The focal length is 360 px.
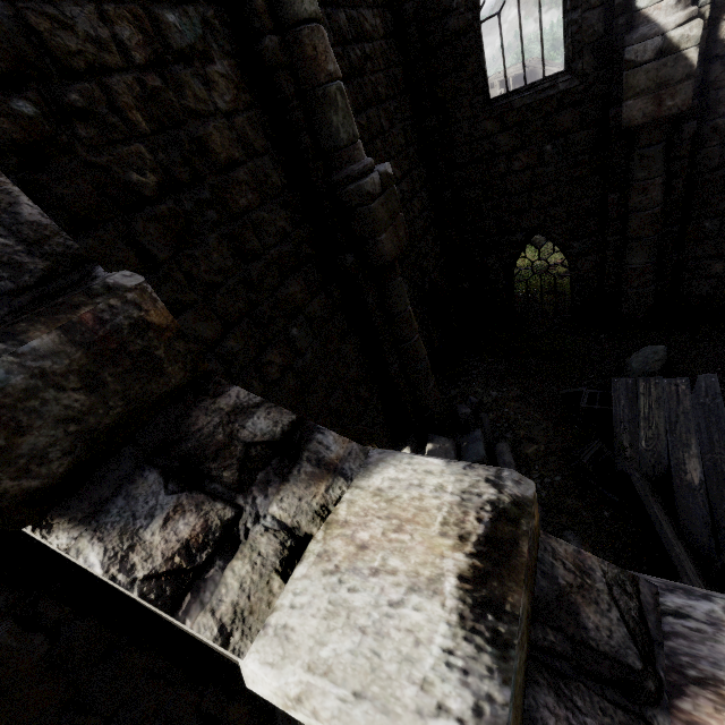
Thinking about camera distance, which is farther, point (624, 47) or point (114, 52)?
point (624, 47)

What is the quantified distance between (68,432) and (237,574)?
0.66 m

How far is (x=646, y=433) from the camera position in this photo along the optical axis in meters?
6.05

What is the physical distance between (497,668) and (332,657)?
0.39 meters

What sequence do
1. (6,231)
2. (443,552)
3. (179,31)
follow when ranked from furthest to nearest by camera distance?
(179,31) > (6,231) > (443,552)

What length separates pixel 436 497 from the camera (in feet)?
3.84

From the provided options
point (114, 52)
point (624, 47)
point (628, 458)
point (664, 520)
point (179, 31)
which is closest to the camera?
point (114, 52)

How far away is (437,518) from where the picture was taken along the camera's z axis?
1114 mm

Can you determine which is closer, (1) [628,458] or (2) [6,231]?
(2) [6,231]

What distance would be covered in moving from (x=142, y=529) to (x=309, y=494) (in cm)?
53

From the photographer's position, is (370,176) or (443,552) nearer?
(443,552)

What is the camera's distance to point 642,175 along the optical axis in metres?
7.35

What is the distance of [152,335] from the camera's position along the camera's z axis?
1296mm

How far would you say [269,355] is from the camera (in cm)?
459

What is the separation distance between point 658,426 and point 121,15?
8537mm

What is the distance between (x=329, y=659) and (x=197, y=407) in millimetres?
959

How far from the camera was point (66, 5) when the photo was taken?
2768 mm

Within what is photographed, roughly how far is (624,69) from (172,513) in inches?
363

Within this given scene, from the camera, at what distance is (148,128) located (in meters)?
3.30

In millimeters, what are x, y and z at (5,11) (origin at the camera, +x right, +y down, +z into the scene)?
(-2440, -2393, 2475)

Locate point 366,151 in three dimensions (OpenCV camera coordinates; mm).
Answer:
(72, -3834, 6578)

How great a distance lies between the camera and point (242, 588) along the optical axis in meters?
1.07

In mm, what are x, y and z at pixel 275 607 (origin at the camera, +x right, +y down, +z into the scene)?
(-249, 704, 1041)
